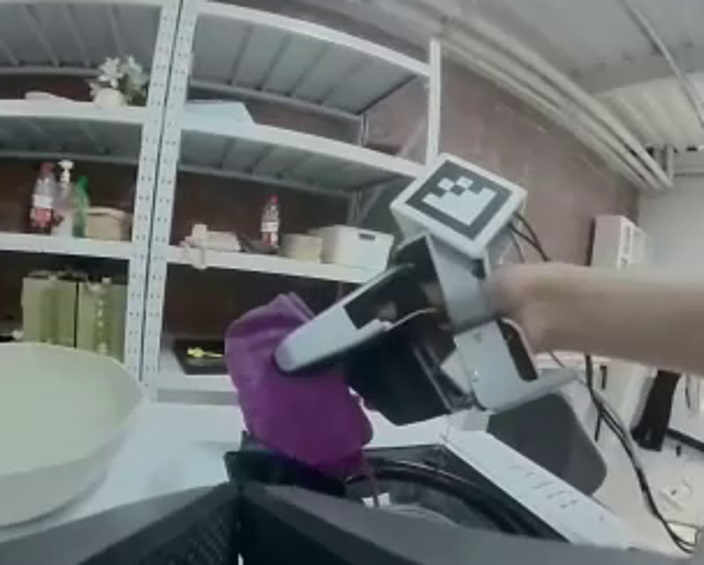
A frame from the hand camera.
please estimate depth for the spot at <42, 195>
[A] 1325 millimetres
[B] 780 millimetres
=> [B] 780 millimetres
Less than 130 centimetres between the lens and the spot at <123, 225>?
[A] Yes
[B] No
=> [A] Yes
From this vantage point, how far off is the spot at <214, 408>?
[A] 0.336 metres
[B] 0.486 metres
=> [B] 0.486 metres
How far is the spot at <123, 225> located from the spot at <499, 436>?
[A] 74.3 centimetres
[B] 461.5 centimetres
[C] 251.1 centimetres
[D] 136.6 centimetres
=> [D] 136.6 centimetres
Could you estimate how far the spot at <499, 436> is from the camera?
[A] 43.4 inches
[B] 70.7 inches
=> [A] 43.4 inches
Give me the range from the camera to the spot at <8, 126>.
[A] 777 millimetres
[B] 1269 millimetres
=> [A] 777 millimetres
